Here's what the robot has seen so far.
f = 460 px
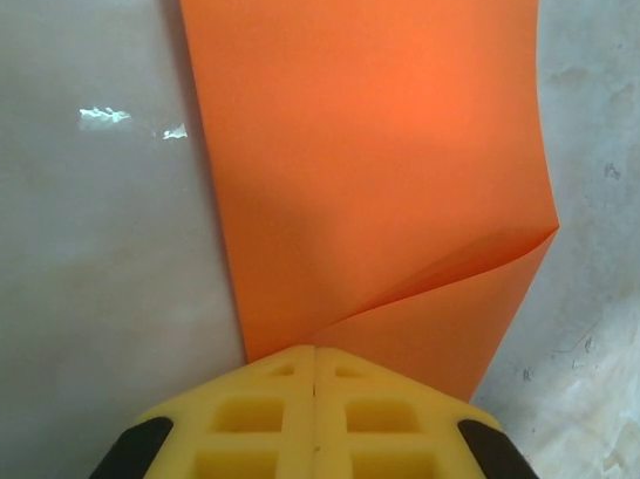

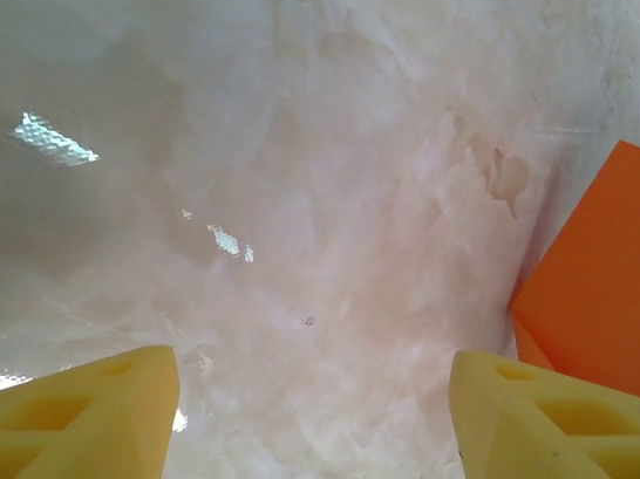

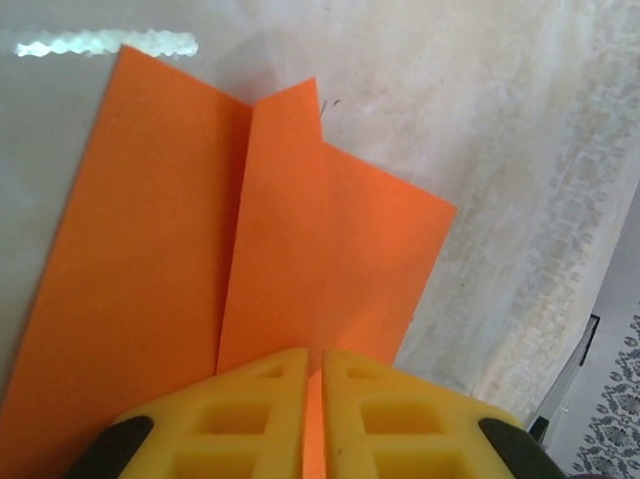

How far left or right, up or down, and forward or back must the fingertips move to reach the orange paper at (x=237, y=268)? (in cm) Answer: left by 1.2cm, up by 3.1cm and back by 0.9cm
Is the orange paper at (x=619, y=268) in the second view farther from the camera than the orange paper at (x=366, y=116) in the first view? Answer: yes
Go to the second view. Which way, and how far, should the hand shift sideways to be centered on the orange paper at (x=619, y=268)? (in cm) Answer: right by 13.9cm
